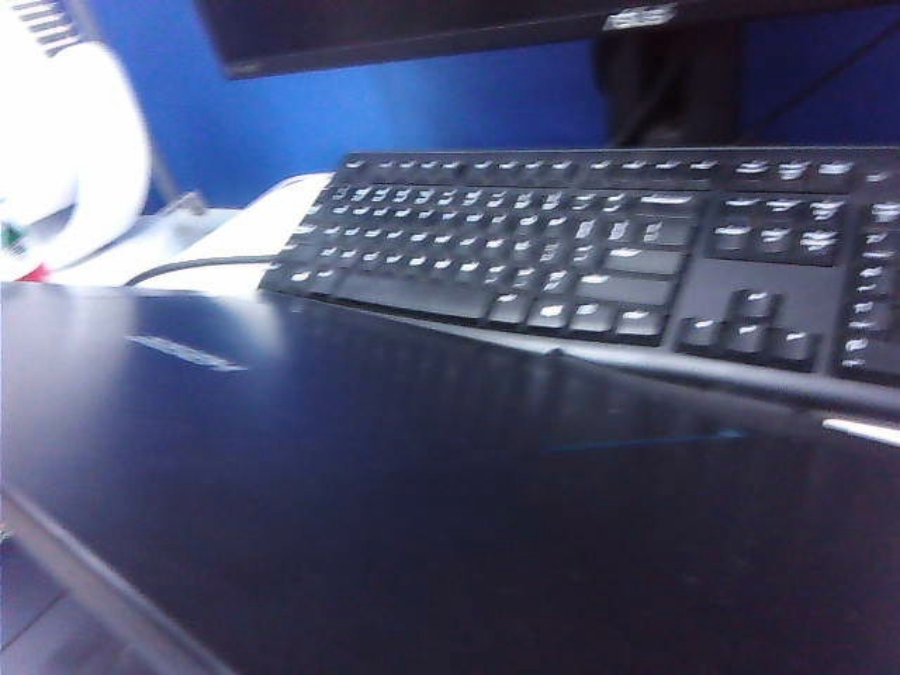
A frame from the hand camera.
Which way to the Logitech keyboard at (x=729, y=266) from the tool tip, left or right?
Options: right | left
right
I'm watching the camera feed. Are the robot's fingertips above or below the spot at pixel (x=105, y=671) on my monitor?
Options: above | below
above
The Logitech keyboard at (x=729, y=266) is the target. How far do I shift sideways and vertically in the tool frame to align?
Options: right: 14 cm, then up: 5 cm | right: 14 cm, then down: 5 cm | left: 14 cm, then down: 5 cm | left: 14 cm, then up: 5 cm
right: 14 cm, then down: 5 cm
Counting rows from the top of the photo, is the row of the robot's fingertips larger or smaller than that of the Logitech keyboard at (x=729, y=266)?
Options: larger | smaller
larger
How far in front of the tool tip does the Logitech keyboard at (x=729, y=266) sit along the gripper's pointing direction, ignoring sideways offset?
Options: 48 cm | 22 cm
22 cm
